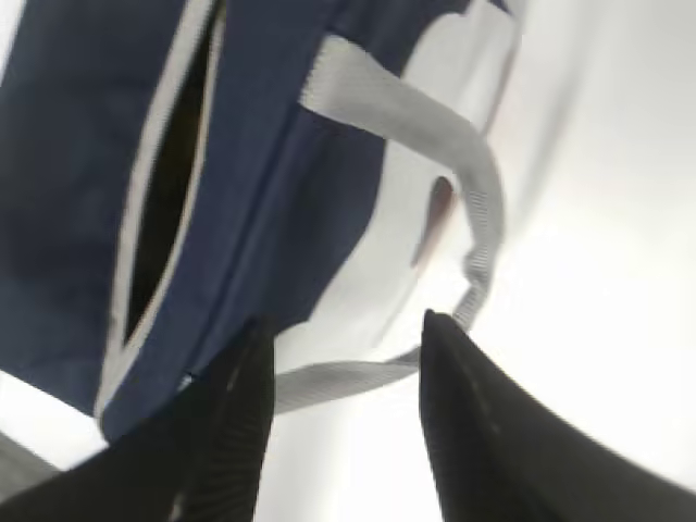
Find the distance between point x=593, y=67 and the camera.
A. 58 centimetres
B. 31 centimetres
B
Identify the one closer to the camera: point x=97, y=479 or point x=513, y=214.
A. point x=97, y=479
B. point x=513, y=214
A
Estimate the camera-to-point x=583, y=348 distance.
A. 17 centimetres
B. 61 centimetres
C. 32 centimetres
C
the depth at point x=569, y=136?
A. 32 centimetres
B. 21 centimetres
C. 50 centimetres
A
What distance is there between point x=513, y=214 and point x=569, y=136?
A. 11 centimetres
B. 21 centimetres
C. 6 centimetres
C
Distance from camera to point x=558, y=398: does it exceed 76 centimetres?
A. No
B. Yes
A
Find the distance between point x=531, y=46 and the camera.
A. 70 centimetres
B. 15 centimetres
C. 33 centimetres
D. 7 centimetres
C
